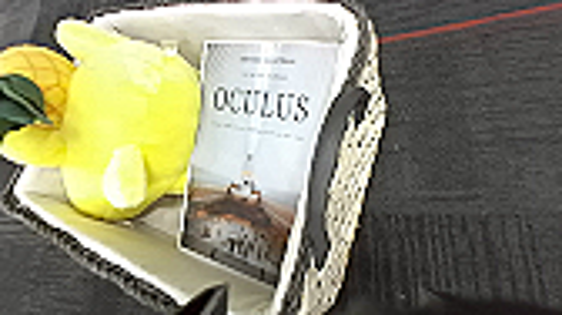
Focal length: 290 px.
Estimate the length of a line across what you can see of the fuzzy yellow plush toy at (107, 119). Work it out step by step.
Actual size: about 21.3 cm
Edge pixels: (78, 210), (134, 41)
Size in the image = sqrt((134 - 78)^2 + (210 - 41)^2) = 178 px
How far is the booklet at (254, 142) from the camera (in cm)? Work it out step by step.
Actual size: about 25.7 cm
Edge pixels: (234, 266), (272, 41)
Size in the image = sqrt((272 - 234)^2 + (266 - 41)^2) = 228 px
Depth = focal length * actual size / size in the image = 290 * 25.7 / 228 = 32.7 cm
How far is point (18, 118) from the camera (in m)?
0.246
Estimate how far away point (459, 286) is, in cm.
31.6
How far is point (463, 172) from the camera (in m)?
0.344
